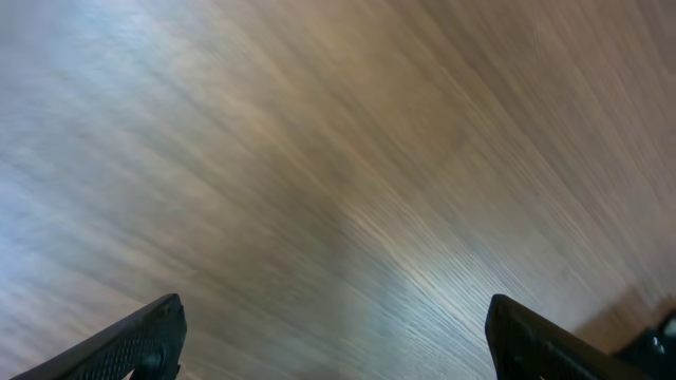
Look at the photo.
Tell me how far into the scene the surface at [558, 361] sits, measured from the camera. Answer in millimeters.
It's about 66 millimeters away.
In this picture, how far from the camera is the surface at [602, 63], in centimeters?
Approximately 26.4 centimeters.
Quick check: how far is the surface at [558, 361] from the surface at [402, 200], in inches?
About 6.2 inches.
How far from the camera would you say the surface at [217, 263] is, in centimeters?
That's 18.5 centimeters.
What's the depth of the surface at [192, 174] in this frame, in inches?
I'd say 6.8 inches.
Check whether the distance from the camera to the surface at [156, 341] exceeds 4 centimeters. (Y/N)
Y
